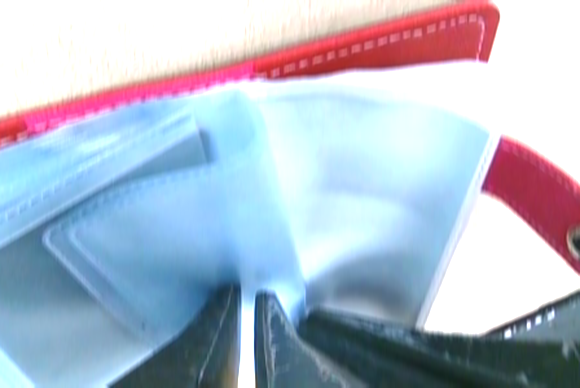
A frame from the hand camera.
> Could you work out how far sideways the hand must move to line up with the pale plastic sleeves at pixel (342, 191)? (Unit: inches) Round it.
1 right
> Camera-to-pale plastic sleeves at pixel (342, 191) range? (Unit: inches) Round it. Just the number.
5
